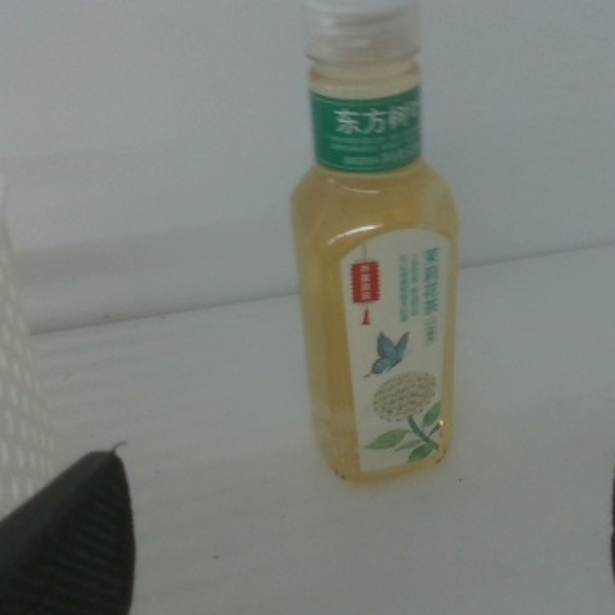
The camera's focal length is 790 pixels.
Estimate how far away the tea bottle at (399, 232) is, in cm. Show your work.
Real span ~ 6.1 cm
Edge pixels: (296, 242), (456, 228)
Span in pixels = sqrt((456 - 296)**2 + (242 - 228)**2) = 161 px
Depth = focal length * real span / span in pixels = 790 * 6.1 / 161 = 29.9 cm
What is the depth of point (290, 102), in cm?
43.9
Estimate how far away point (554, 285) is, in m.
0.51
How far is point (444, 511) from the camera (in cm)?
35.5
